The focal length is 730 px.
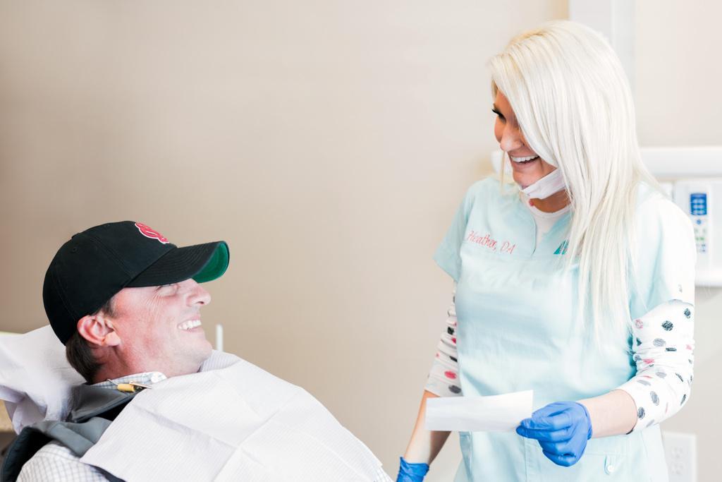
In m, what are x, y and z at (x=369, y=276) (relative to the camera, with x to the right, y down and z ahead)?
(0.02, 0.10, 2.13)

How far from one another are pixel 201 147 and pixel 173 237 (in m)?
0.31

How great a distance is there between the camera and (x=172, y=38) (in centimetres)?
233

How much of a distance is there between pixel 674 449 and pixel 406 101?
113 cm

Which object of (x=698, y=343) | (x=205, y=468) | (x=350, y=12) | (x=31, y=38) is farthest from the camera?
(x=31, y=38)

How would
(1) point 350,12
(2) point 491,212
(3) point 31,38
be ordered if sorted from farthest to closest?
(3) point 31,38 > (1) point 350,12 > (2) point 491,212

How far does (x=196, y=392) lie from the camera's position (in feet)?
4.05

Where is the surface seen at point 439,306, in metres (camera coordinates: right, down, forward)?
(0.22, 0.18, 2.06)

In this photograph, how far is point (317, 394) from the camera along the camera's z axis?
2234 mm

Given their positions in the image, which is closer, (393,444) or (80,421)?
(80,421)

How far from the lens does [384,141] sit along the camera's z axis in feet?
6.84

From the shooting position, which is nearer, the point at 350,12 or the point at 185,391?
the point at 185,391

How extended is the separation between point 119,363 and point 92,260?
0.19 metres

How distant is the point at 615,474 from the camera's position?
1260mm

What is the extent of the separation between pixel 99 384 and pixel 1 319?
1576 mm

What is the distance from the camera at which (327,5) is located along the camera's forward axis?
2121 millimetres

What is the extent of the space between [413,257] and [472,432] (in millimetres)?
777

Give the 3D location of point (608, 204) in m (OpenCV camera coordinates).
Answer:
(0.42, -0.06, 1.23)

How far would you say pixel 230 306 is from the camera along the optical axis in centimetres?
234

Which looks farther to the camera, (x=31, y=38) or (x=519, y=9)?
(x=31, y=38)

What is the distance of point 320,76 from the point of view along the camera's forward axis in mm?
2150

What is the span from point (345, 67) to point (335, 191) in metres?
0.36

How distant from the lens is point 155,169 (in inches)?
95.0
